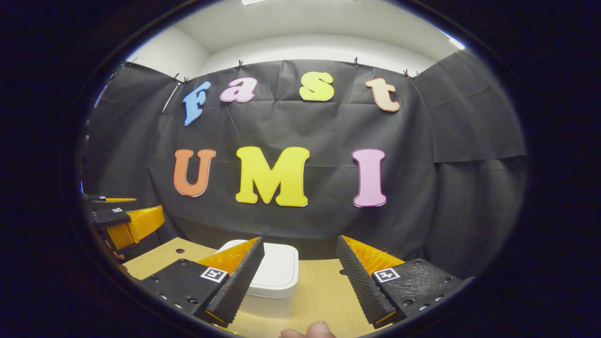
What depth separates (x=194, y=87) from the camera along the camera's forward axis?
2.303ft

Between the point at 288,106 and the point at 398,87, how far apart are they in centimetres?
70.1

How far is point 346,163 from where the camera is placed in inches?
26.04

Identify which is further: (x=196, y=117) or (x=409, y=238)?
(x=196, y=117)

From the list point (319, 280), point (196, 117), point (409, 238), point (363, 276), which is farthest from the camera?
point (196, 117)

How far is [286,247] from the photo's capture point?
1.206 ft

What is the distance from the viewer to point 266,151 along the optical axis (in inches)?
26.94

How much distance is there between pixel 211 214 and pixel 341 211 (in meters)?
0.64

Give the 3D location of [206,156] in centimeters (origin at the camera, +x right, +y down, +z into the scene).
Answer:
(-50.6, -10.7, 67.7)

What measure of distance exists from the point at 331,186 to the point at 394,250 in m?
0.57

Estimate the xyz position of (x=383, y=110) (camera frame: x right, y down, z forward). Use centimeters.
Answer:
(43.2, -38.2, 63.7)

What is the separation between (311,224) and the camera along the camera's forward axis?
647 millimetres

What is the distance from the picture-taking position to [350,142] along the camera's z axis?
670mm

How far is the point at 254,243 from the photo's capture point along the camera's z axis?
0.13 metres

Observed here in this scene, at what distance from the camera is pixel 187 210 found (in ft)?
2.08

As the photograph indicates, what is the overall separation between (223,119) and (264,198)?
532 mm

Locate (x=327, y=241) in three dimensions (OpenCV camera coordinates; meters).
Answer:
(0.122, 0.371, 0.648)

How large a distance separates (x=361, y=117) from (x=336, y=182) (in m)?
0.40

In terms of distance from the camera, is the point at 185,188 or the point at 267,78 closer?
the point at 185,188

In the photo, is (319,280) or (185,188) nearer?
(319,280)

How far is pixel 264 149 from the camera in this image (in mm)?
685

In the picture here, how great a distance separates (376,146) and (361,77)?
0.52 metres

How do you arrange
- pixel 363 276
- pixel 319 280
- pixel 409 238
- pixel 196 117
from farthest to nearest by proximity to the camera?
1. pixel 196 117
2. pixel 409 238
3. pixel 319 280
4. pixel 363 276
